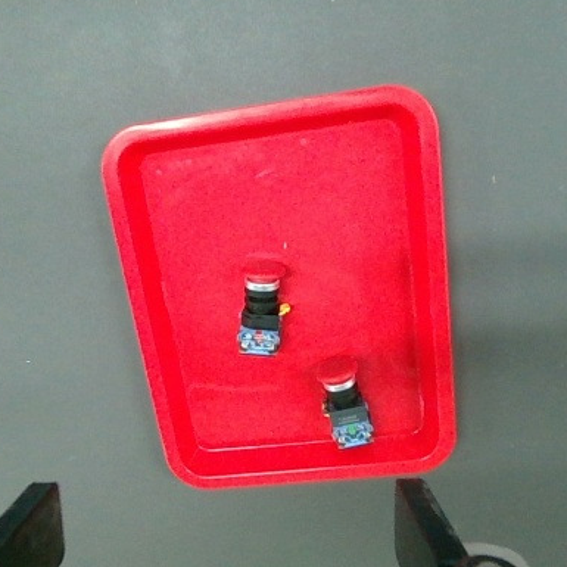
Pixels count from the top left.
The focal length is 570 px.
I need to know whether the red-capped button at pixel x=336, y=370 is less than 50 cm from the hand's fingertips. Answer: yep
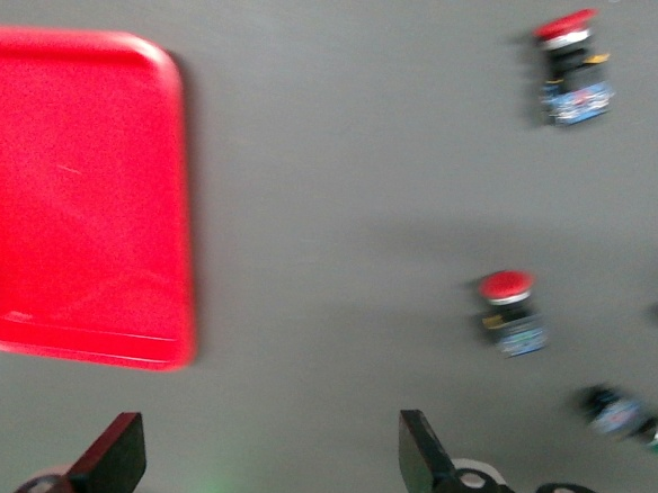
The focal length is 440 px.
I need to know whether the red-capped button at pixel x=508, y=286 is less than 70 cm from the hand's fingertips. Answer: yep
